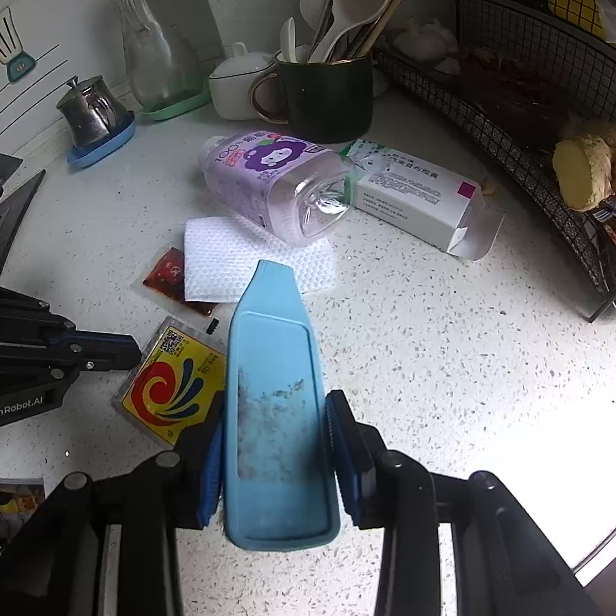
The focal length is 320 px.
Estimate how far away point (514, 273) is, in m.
0.17
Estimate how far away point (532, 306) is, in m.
0.15
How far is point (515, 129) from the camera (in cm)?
17.1
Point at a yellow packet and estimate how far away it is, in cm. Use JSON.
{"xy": [166, 395], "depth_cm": 17.3}
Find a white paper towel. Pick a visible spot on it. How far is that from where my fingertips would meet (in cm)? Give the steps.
Where the fingertips would meet: at (281, 404), depth ≈ 12.9 cm
White paper towel: at (224, 249), depth ≈ 20.1 cm
Forward = object depth − fingertip depth = 20.1 − 12.9 = 7.2 cm
Right of the fingertips ≈ -3.7 cm
Down from the fingertips ≈ -8.1 cm
Distance = √(forward² + right² + down²) = √(7.2² + (-3.7)² + (-8.1)²) = 11.5 cm
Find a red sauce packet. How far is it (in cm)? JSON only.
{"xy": [166, 277], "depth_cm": 21.6}
